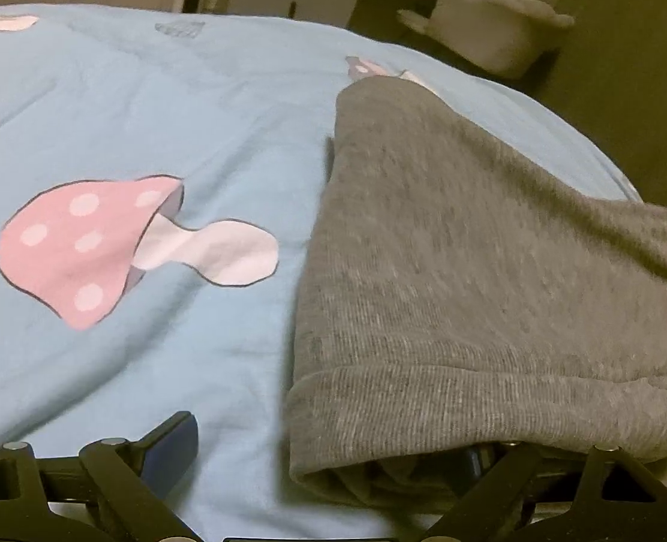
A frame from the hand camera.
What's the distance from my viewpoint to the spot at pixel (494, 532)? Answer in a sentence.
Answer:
The camera depth at the spot at pixel (494, 532) is 61 mm.
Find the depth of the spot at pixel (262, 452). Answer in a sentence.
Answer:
The distance between the lens and the spot at pixel (262, 452) is 150 mm.
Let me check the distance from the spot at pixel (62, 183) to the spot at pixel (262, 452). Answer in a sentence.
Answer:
Measured point to point, the spot at pixel (62, 183) and the spot at pixel (262, 452) are 172 mm apart.
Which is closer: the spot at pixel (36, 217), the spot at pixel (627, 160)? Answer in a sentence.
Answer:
In the depth comparison of the spot at pixel (36, 217) and the spot at pixel (627, 160), the closer one is the spot at pixel (36, 217).
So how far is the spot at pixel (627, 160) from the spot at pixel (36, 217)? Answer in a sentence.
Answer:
The distance from the spot at pixel (627, 160) to the spot at pixel (36, 217) is 1478 mm.
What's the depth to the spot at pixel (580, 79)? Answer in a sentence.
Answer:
Measured from the camera, the spot at pixel (580, 79) is 1318 mm away.
